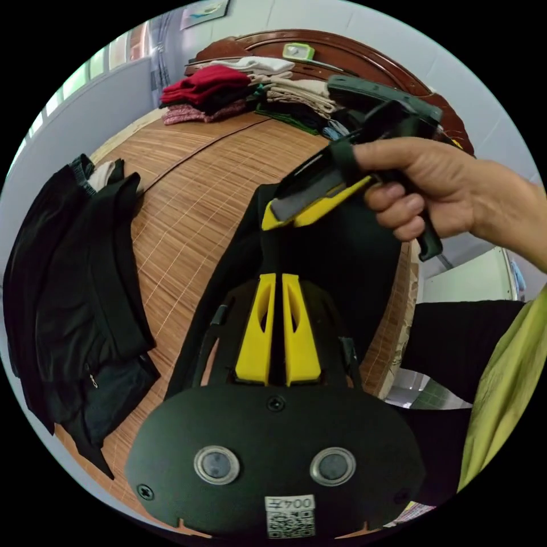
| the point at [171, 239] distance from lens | 32.5 cm |
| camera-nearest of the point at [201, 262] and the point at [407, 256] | the point at [201, 262] |
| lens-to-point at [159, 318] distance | 27.5 cm |
